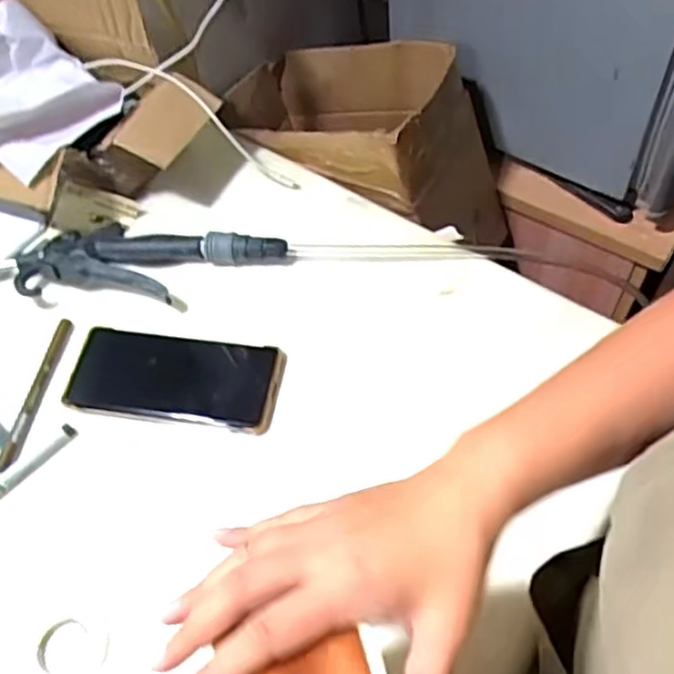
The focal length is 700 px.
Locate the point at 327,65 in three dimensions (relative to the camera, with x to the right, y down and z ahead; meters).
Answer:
(-0.011, -0.321, 0.821)

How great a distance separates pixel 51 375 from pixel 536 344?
39.7cm

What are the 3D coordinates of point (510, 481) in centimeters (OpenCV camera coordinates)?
(7.8, 6.5, 31.3)

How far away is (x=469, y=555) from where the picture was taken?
0.976ft

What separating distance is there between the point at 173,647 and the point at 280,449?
0.24 m

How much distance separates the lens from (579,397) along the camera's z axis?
0.33 m

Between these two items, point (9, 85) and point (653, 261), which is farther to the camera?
point (653, 261)

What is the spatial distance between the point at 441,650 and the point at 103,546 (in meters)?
0.31

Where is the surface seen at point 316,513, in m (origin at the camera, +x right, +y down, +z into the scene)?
(-0.009, 0.084, 0.337)

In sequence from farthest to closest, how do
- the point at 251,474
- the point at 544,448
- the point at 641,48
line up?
the point at 641,48 → the point at 251,474 → the point at 544,448

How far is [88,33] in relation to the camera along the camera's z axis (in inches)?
26.52

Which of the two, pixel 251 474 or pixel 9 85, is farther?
pixel 9 85

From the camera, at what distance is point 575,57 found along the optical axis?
946 mm

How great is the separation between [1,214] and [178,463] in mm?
326

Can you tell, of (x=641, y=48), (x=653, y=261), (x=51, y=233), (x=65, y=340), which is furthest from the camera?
(x=641, y=48)

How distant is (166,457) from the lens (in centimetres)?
54.5

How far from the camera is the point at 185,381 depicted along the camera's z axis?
572 mm

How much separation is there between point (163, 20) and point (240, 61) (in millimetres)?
164

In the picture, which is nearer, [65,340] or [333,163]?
[65,340]

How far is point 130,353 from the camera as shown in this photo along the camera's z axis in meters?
0.59

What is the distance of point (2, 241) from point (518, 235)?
1.869 feet

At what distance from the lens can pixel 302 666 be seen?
0.28 m

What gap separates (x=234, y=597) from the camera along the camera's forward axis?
0.978ft
